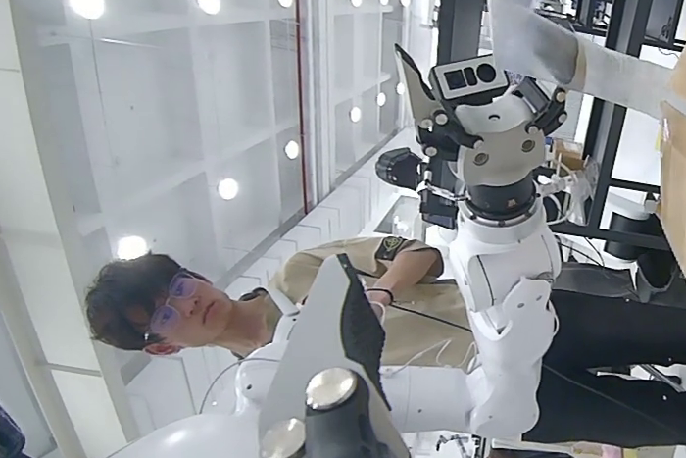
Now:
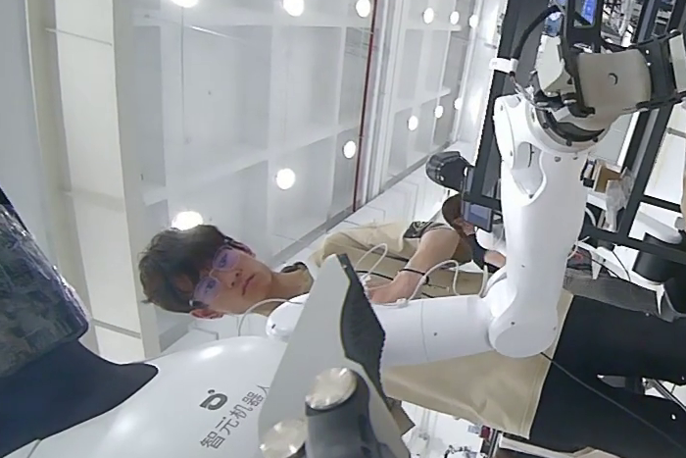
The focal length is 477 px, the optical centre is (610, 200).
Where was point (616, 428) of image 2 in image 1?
[609, 419]
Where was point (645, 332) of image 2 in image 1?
[626, 321]
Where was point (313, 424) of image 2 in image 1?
on the gripper
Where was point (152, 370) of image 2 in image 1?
out of view
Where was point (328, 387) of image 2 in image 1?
on the gripper
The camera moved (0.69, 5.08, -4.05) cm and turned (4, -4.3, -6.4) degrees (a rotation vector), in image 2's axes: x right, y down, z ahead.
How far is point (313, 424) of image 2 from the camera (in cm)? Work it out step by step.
Same point in image 1: it moves with the camera, so can't triangulate
Estimated depth ~ 7.2 cm
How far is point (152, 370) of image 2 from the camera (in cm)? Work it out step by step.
Same point in image 1: out of view, so can't triangulate
Estimated depth ~ 42.2 cm
